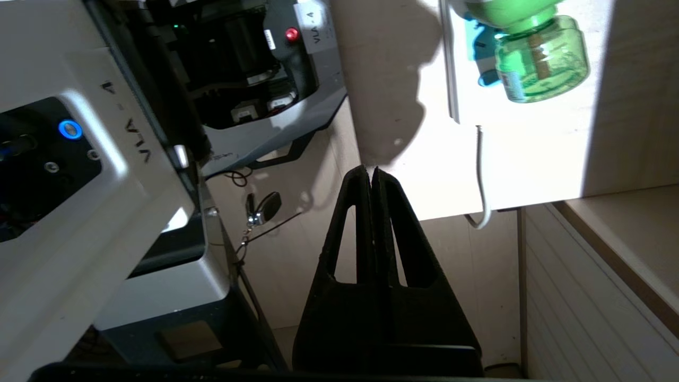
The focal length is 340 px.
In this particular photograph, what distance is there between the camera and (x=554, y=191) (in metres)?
0.34

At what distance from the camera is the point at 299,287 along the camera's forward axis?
159.6cm

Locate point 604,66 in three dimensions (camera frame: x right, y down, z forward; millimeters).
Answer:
(220, -106, 282)

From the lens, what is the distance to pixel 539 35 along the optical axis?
0.19 m

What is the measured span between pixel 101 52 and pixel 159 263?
0.18 metres

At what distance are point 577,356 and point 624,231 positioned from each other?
89.6 centimetres

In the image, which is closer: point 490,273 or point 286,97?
point 286,97

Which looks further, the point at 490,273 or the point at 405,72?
the point at 490,273

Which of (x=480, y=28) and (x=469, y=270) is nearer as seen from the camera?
(x=480, y=28)

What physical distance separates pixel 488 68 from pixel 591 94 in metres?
0.10

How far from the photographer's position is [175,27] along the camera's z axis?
83.6cm

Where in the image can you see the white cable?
(480, 175)

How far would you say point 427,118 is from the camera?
311 millimetres

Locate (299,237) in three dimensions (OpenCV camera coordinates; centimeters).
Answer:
(-17.4, 18.9, 145.2)

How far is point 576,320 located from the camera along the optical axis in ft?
3.01

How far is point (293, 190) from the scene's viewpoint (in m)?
1.33

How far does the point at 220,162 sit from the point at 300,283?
31.85 inches

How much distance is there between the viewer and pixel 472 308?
5.166 ft
